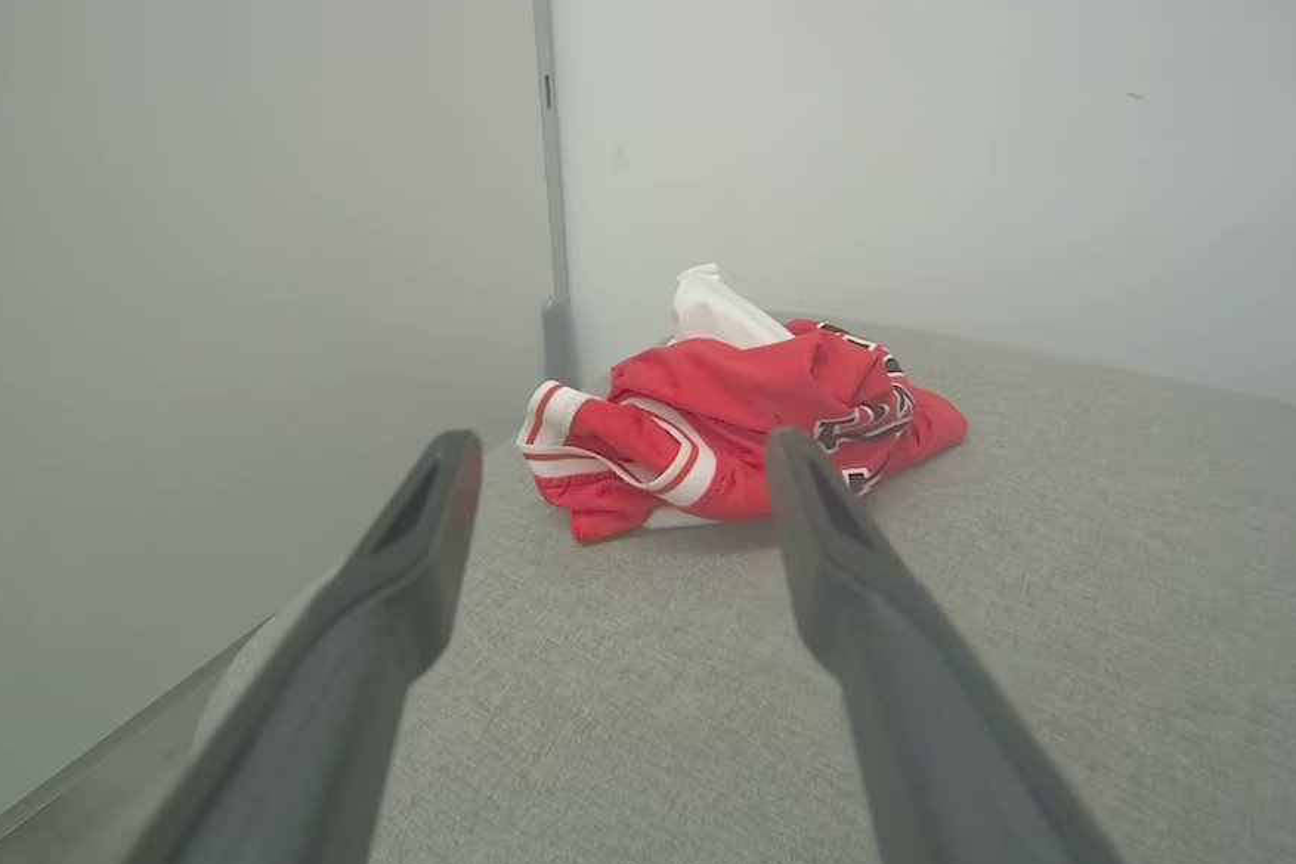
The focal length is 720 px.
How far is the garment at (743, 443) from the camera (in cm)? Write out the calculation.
Physical size: about 8.4 cm
Opposite edges: (726, 341), (757, 519)
Apparent size = sqrt((757 - 726)^2 + (519 - 341)^2) = 181 px
Depth = focal length * physical size / apparent size = 720 * 8.4 / 181 = 33.4 cm
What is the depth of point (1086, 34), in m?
0.580
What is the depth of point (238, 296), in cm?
62.5
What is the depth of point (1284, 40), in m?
0.512
